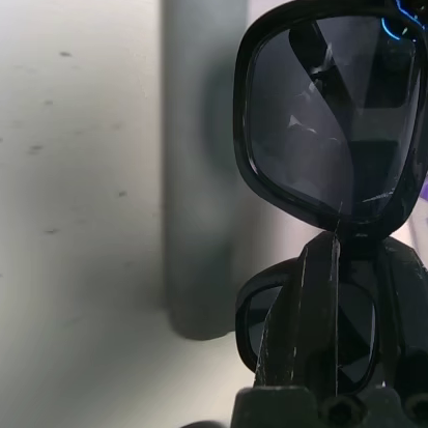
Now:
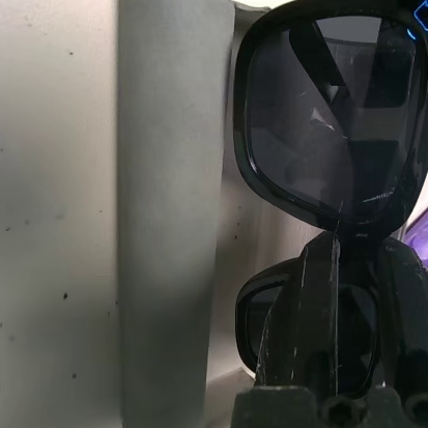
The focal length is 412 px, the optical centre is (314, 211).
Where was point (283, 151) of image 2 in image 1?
moved
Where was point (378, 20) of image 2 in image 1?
moved
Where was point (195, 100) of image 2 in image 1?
[220, 24]
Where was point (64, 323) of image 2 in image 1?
[120, 218]
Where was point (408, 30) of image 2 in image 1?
moved
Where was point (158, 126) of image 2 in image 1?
[191, 49]
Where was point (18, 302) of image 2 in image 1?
[86, 193]
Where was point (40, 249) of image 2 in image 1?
[102, 151]
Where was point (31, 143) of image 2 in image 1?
[95, 62]
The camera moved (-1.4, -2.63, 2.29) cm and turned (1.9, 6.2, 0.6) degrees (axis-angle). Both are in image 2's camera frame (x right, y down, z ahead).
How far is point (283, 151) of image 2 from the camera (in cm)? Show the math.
Same point in image 1: it moved, so can't triangulate
Depth ≈ 11.9 cm
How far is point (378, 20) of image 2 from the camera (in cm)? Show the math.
Same point in image 1: it moved, so can't triangulate
Depth ≈ 9.7 cm
